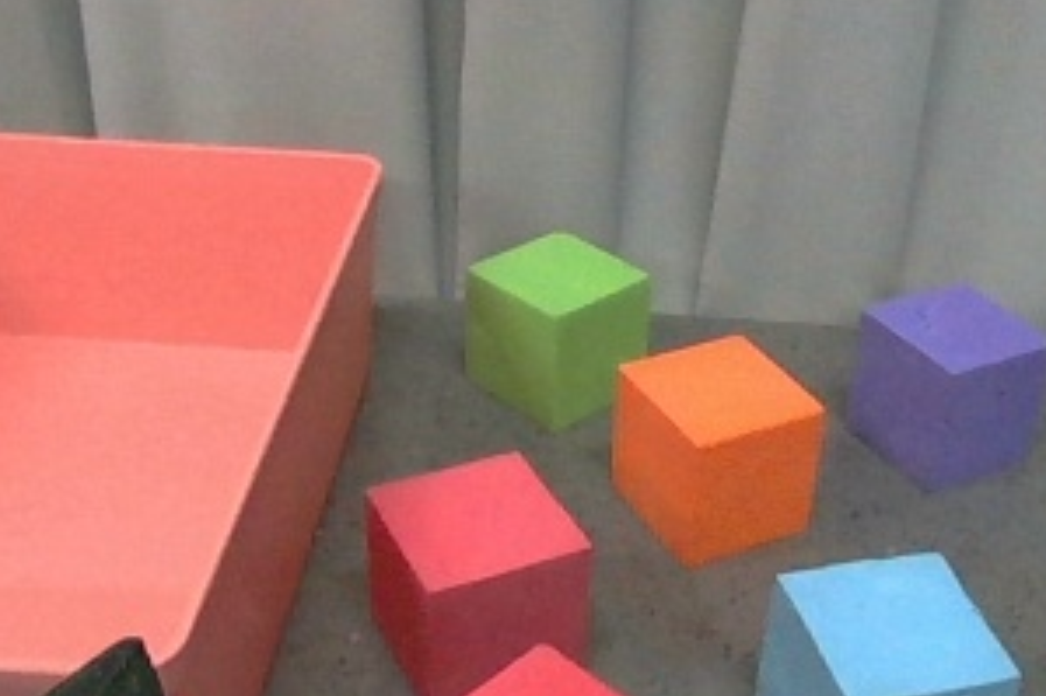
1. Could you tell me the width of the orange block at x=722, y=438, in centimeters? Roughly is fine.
I'd put it at 9 cm.
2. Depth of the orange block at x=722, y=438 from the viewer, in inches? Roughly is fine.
The depth is 21 in.
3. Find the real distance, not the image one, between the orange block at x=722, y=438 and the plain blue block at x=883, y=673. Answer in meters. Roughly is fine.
Just about 0.13 m.
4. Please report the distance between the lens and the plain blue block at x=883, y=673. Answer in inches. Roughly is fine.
I'd estimate 17 in.
